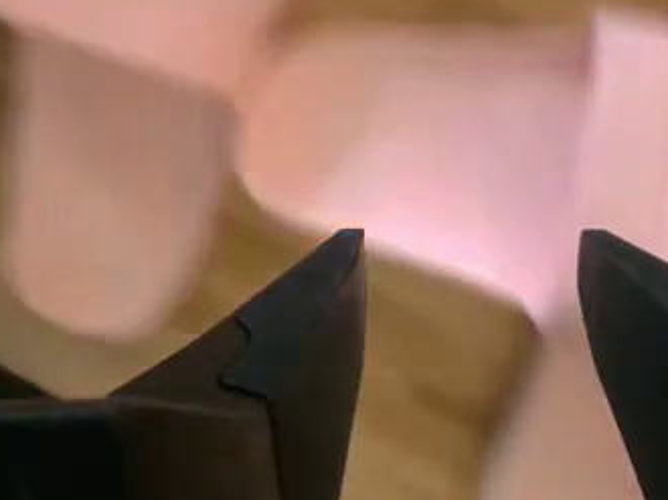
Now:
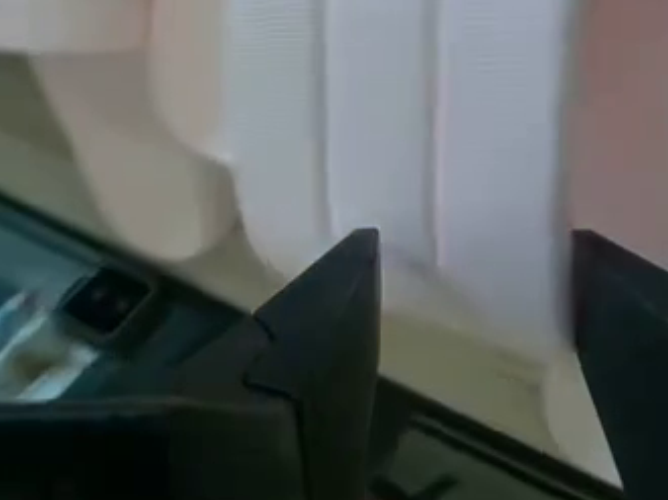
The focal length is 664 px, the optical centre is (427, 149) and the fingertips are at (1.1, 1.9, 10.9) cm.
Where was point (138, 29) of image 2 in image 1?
[238, 72]
